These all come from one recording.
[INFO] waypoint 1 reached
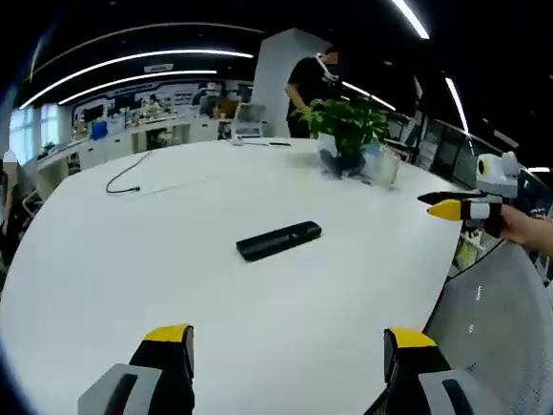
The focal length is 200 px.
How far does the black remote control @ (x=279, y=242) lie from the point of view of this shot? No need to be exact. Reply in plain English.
From the lens, the black remote control @ (x=279, y=242) is about 309 mm away.
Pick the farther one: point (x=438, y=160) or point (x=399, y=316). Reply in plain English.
Between point (x=438, y=160) and point (x=399, y=316), the more distant from the lens is point (x=438, y=160).
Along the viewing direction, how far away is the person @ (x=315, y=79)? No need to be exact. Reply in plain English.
By my estimate, the person @ (x=315, y=79) is 1405 mm from the camera.
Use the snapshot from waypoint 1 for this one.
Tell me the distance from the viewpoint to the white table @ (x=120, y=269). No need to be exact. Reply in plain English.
The estimated depth of the white table @ (x=120, y=269) from the camera is 229 mm.
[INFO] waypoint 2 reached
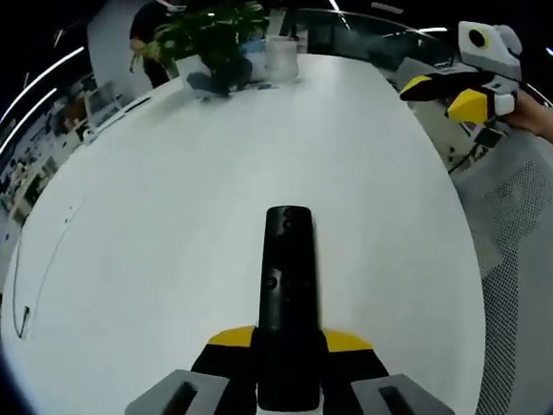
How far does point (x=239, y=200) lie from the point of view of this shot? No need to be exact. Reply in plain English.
From where the picture was taken, point (x=239, y=200) is about 198 mm away.
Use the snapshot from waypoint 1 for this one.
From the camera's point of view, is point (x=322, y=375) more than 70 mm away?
yes
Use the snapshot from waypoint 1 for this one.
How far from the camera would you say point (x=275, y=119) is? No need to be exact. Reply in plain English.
Seen from the camera, point (x=275, y=119) lies at a depth of 3010 mm.
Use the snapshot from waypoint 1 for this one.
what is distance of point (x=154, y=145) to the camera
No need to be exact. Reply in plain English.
By my estimate, point (x=154, y=145) is 3813 mm from the camera.
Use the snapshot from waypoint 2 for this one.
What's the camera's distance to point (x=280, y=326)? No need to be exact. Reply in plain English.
Point (x=280, y=326) appears at a camera distance of 101 mm.
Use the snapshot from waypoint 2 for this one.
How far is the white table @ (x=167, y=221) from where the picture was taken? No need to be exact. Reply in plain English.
The camera is separated from the white table @ (x=167, y=221) by 188 mm.
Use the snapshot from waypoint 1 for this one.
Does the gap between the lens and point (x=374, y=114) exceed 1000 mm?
no
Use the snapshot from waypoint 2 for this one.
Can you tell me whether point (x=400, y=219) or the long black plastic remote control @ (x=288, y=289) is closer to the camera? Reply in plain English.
Between the long black plastic remote control @ (x=288, y=289) and point (x=400, y=219), the nearer to the camera turns out to be the long black plastic remote control @ (x=288, y=289).
